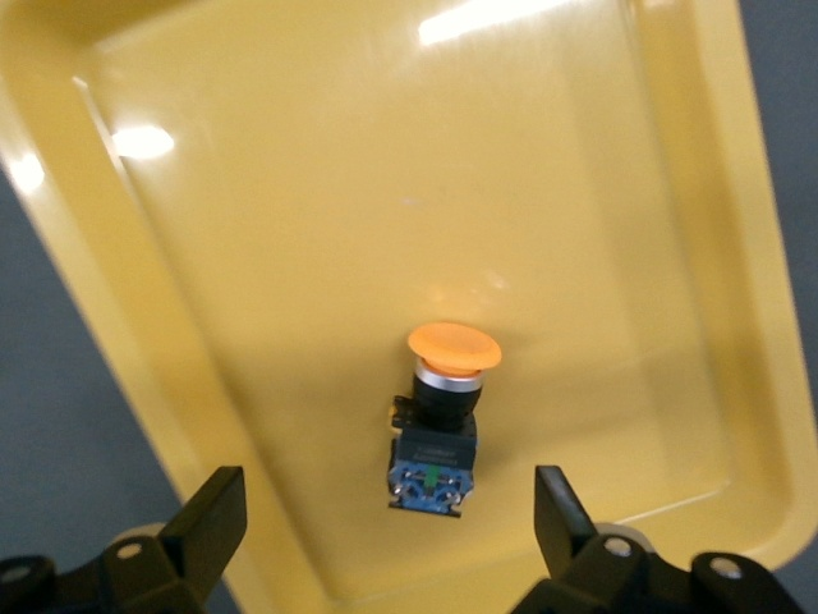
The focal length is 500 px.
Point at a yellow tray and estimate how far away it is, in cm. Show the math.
Pixel: (265, 188)
Edge pixels: (79, 306), (791, 306)
Size in pixels = 791 - 79 = 712 px
Actual size ≈ 28.1 cm
Distance from the camera = focal length · actual size / size in pixels = 500 · 28.1 / 712 = 19.7 cm
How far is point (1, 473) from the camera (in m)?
0.24
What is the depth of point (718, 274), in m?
0.21
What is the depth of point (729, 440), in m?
0.23
